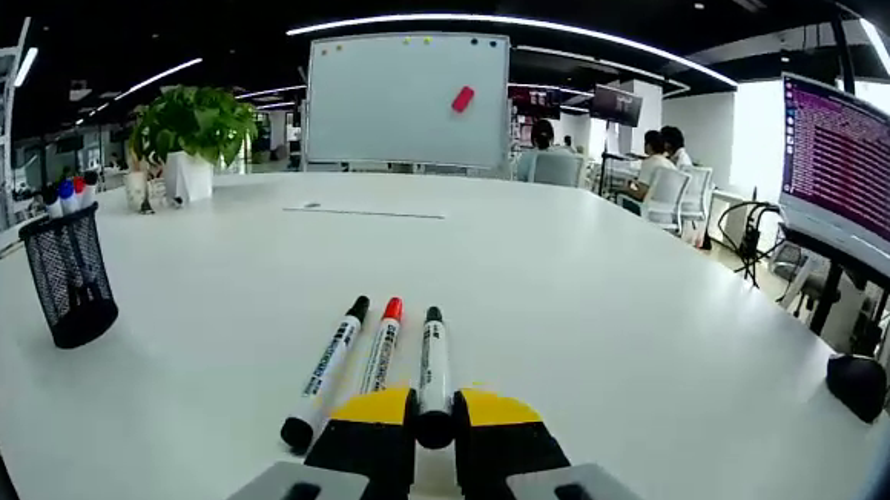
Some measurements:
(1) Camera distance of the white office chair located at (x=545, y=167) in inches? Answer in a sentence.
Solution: In camera coordinates, the white office chair located at (x=545, y=167) has a depth of 88.3 inches.
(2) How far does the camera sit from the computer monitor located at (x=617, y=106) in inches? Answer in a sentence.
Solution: In camera coordinates, the computer monitor located at (x=617, y=106) has a depth of 105.1 inches.
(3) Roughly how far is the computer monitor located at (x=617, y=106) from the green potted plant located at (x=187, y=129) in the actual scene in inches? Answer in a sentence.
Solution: Taking depth into account, the computer monitor located at (x=617, y=106) and the green potted plant located at (x=187, y=129) are 137.6 inches apart.
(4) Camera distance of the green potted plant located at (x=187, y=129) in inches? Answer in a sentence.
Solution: Measured from the camera, the green potted plant located at (x=187, y=129) is 21.8 inches away.
